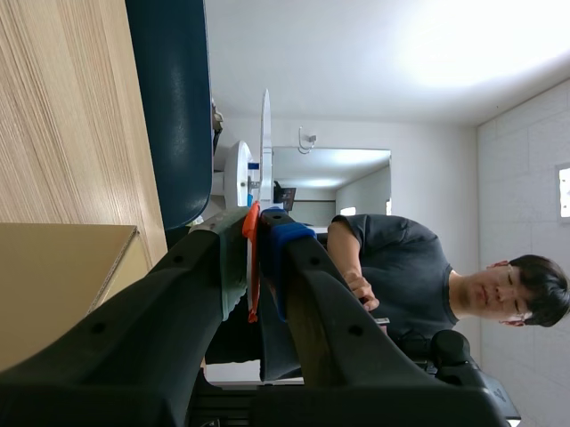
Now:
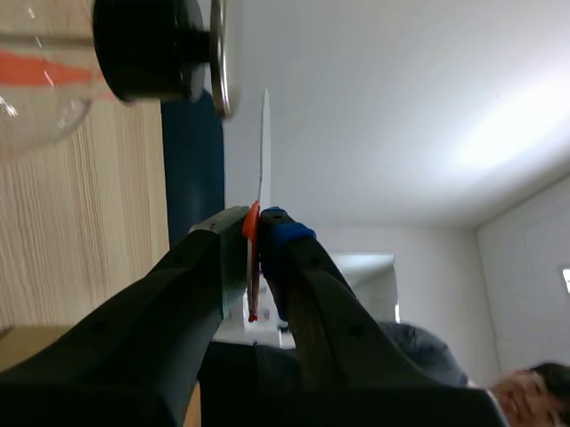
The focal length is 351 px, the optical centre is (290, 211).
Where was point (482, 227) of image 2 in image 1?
[484, 124]
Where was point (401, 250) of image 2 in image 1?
[396, 147]
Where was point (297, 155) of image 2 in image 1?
[292, 37]
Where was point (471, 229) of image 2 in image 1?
[472, 126]
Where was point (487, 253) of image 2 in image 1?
[485, 152]
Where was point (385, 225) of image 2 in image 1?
[383, 120]
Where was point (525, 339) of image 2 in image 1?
[507, 234]
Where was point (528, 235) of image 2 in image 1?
[531, 133]
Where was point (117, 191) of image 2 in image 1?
[66, 61]
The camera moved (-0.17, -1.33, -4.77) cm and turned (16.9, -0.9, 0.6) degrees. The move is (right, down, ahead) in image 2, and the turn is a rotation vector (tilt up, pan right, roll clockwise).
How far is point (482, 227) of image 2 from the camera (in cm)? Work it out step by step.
Match in image 1: (484, 124)
Lens distortion: small
With the camera's turn undone = (484, 124) rotated by (-16.9, 0.9, -0.6) degrees = (485, 227)
Disparity in x = 485 - 482 = 3 px, too small to triangulate
Depth by eye: about 262.8 cm
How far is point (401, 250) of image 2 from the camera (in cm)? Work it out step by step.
Match in image 1: (396, 147)
Lens distortion: small
With the camera's turn undone = (396, 147) rotated by (-16.9, 0.9, -0.6) degrees = (401, 250)
Disparity in x = 401 - 401 = 0 px, too small to triangulate
Depth by eye: about 267.5 cm
